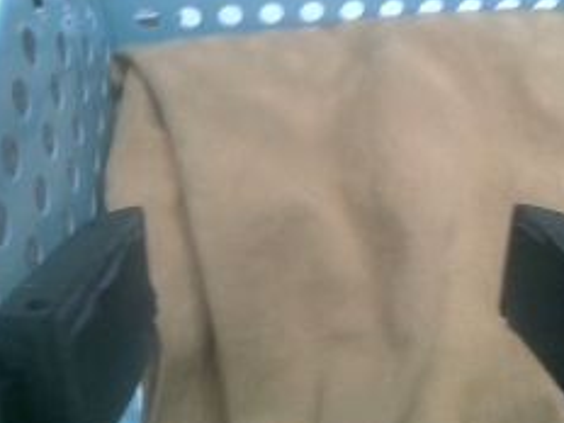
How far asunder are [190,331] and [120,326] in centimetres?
6.6

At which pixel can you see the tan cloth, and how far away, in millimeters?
(392, 268), 154 millimeters

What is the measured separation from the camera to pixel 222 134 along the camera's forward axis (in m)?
0.167

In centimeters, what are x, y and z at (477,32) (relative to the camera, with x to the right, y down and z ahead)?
(7.0, -6.4, 18.9)

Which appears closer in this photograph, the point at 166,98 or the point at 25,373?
the point at 25,373

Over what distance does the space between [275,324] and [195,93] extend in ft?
0.261

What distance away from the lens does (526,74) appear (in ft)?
0.594

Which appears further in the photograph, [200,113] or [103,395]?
[200,113]

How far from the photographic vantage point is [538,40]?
18.8 centimetres

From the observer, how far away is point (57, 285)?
0.233 ft

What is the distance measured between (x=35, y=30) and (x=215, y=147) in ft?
0.198

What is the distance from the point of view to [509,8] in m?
0.200

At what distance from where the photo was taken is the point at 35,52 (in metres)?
0.123

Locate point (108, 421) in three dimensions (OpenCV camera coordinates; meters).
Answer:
(-0.025, 0.030, 0.076)

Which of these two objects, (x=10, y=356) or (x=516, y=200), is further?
(x=516, y=200)

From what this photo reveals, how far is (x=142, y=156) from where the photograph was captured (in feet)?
0.543

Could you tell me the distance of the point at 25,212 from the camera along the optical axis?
11.1cm

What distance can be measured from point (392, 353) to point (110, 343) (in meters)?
0.089
